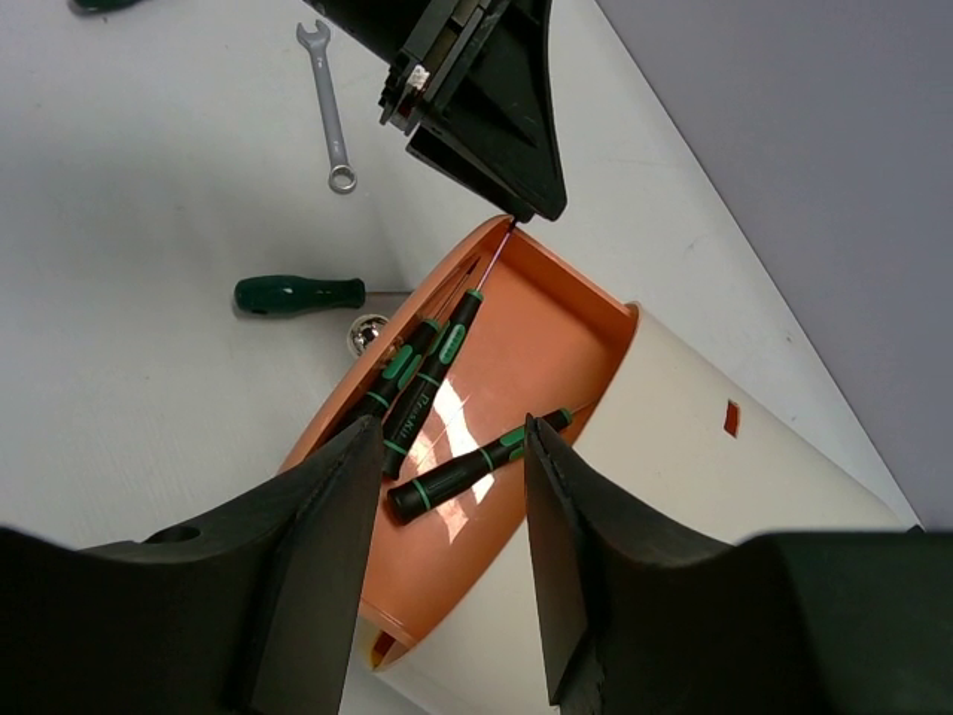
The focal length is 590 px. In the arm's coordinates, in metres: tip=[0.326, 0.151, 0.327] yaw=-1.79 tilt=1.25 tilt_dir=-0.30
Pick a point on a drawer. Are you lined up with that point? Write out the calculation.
Drawer: at (521, 343)
Where the gripper would land, going straight down: (395, 493)
Gap right in the image ~ 0.062 m
Gap up in the image ~ 0.080 m
Image right, in the arm's axes = (cos(yaw), sin(yaw)) = (cos(-1.79), sin(-1.79)) = (-0.217, -0.976)
Image up, in the arm's axes = (-sin(yaw), cos(yaw)) = (0.976, -0.217)
Move = gap right * image right + gap up * image up = 0.062 * (-0.217, -0.976) + 0.080 * (0.976, -0.217) = (0.065, -0.078) m
Target = tip + move = (0.326, 0.151) + (0.065, -0.078) = (0.391, 0.073) m
Distance to move = sqrt(0.065**2 + (-0.078)**2) = 0.102 m
Lined up (within 0.02 m)? 0.102 >= 0.02, so no
